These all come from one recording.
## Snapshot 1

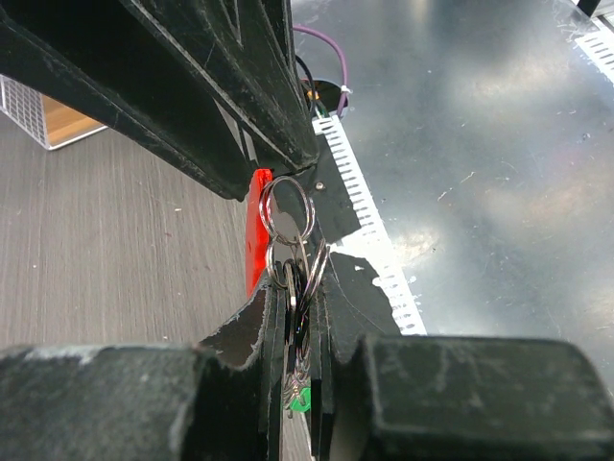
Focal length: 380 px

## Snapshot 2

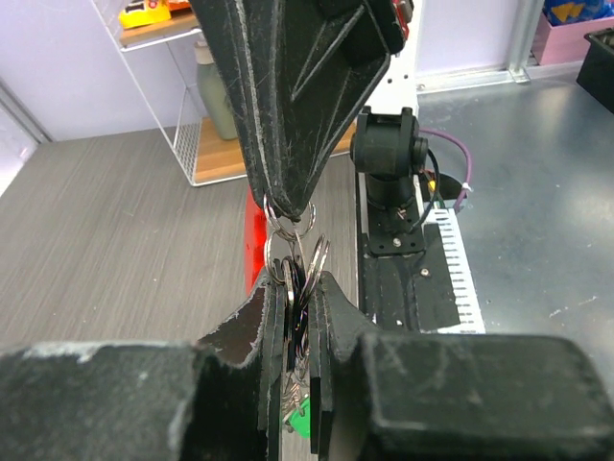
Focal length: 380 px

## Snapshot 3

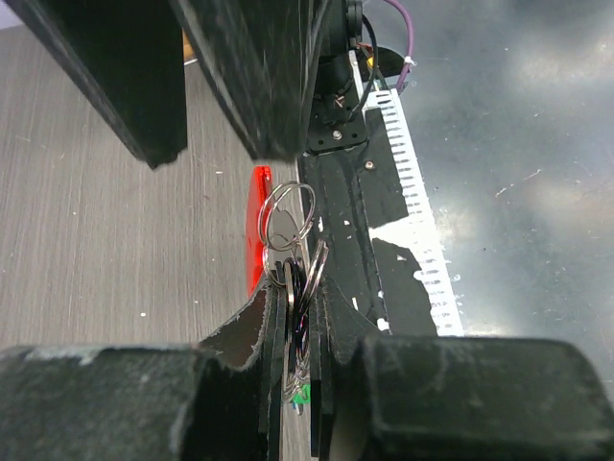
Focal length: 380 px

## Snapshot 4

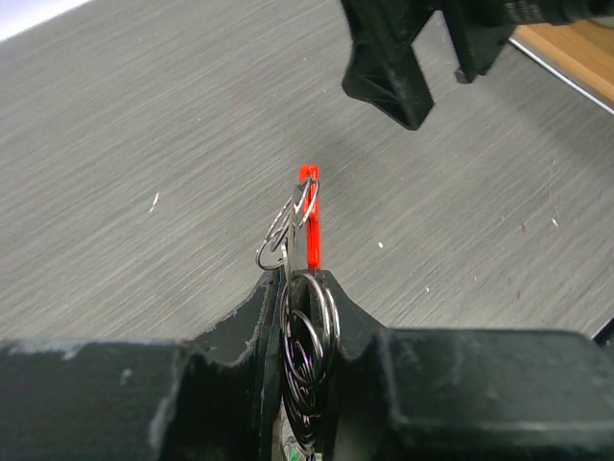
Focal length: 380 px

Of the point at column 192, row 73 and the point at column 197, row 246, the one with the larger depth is the point at column 192, row 73.
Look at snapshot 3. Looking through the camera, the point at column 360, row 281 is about 38.8 cm away.
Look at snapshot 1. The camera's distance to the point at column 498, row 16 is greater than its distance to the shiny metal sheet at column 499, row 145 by 8.8 cm.
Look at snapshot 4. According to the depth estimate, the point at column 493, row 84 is 46.0 cm from the camera.
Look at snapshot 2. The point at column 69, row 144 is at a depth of 81.3 cm.
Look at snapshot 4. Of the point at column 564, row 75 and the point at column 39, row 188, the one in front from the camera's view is the point at column 39, row 188.
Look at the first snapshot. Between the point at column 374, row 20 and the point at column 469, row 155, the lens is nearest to the point at column 469, row 155.
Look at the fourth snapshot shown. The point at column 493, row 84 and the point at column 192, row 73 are 37.1 cm apart.
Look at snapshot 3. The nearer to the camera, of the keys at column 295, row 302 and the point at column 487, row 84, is the keys at column 295, row 302.
